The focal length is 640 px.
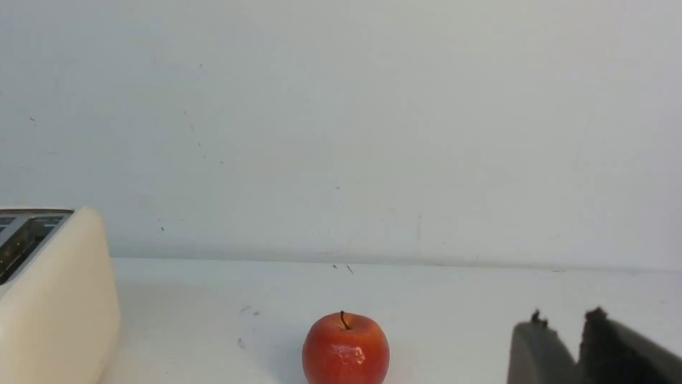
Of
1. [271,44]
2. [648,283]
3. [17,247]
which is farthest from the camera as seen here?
[648,283]

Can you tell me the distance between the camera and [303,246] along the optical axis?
85.6cm

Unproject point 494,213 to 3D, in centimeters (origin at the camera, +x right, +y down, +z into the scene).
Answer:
(19.5, 2.7, 82.9)

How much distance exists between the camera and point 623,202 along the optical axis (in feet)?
2.688

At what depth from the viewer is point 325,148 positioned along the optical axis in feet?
2.626

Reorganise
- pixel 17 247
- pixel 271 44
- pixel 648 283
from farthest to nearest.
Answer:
pixel 648 283
pixel 271 44
pixel 17 247

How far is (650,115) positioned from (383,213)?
13.07 inches

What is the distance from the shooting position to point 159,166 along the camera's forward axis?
81.3 cm

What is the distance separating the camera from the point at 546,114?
0.779 m

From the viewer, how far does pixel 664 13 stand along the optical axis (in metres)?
0.736

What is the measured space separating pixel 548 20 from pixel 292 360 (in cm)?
46.5

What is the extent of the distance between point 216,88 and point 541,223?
43.9 cm

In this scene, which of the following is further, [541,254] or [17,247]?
[541,254]

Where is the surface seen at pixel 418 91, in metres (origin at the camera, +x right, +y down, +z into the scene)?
(0.091, -0.119, 0.771)

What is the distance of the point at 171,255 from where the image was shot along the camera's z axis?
0.866m

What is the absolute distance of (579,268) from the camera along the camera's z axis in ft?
2.789

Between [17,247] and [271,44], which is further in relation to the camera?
[271,44]

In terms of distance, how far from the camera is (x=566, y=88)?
2.519 feet

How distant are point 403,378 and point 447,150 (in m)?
0.297

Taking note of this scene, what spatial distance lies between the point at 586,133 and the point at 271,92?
0.378 meters

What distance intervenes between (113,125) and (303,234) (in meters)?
0.275

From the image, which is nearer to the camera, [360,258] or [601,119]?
[601,119]

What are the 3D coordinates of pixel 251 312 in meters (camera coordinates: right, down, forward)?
(-0.103, 0.140, 0.742)
